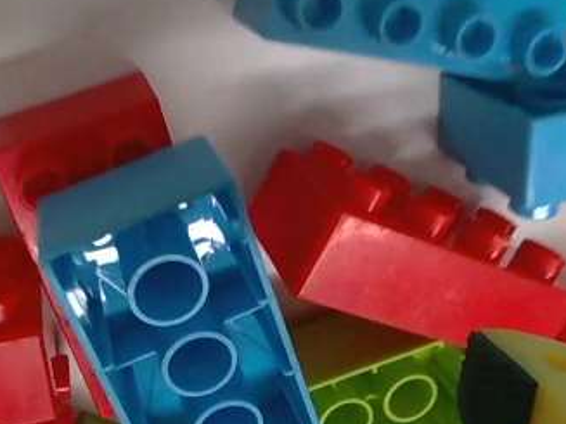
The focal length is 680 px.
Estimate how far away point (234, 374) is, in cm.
12.1
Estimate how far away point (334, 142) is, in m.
0.15
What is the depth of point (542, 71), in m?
0.13
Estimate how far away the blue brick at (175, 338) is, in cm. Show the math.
Real size: about 3.2 cm
Endpoints: (92, 374), (275, 297)
Size in pixels = sqrt((275 - 92)^2 + (374 - 297)^2) = 199 px
Depth = focal length * real size / size in pixels = 680 * 3.2 / 199 = 10.9 cm
